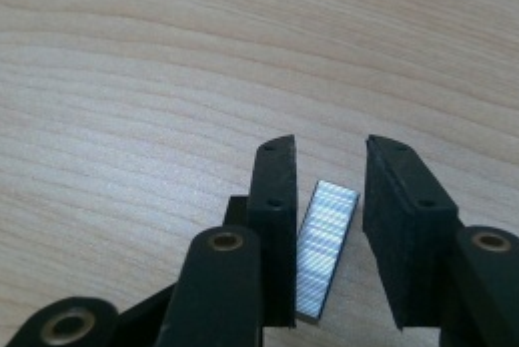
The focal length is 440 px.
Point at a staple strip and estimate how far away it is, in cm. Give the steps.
Position in the image: (325, 251)
Opposite edges: (298, 315), (338, 187)
Apparent size = √((338 − 298)² + (315 − 187)²) = 134 px
True size ≈ 3.5 cm
Depth = focal length × true size ÷ apparent size = 440 × 3.5 ÷ 134 = 11.5 cm
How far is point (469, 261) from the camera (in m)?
0.06
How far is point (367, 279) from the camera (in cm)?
12.2
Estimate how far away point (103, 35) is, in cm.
16.0
